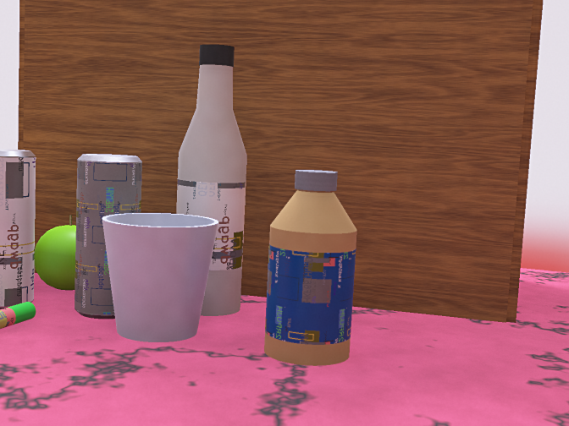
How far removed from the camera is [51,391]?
0.444m

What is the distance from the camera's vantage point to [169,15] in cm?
72.6

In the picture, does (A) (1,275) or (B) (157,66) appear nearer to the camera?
(A) (1,275)

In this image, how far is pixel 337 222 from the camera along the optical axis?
0.522 metres

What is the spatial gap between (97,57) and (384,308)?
1.226ft

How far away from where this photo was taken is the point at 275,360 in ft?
1.741

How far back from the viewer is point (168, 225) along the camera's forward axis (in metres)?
0.619

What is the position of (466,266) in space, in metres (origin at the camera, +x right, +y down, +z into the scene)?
(0.163, 0.048, 0.684)

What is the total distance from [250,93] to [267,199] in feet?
0.337

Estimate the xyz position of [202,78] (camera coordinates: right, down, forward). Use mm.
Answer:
(-70, -115, 642)

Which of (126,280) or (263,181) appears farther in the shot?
(263,181)

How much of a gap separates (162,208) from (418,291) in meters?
0.261

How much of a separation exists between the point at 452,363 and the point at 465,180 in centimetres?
19.2

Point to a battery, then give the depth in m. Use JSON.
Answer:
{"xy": [6, 317], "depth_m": 0.567}

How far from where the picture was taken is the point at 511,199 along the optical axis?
0.670 metres

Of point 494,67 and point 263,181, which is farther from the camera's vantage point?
point 263,181

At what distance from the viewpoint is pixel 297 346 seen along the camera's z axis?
523 mm

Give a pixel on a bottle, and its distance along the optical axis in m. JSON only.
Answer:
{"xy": [311, 275], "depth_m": 0.516}

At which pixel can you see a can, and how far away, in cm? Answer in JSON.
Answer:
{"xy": [96, 201], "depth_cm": 60.1}

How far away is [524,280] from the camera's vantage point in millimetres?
897
